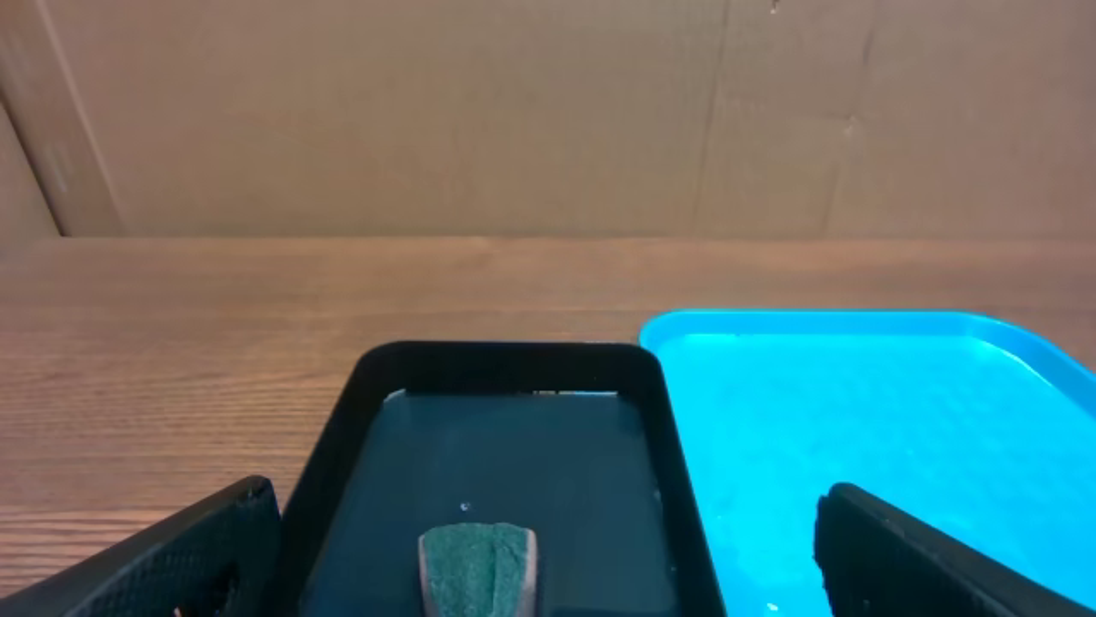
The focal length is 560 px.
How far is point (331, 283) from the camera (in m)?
0.519
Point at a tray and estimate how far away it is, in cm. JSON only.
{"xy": [922, 405], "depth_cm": 36.4}
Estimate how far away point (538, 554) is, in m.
0.268
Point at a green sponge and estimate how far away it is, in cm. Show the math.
Location: (476, 557)
Edge pixels: (420, 569), (535, 569)
Size in the image = 535 - 420 = 115 px
Physical size ≈ 4.9 cm
Depth = focal length · physical size / size in the image = 560 · 4.9 / 115 = 23.9 cm
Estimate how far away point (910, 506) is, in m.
0.293
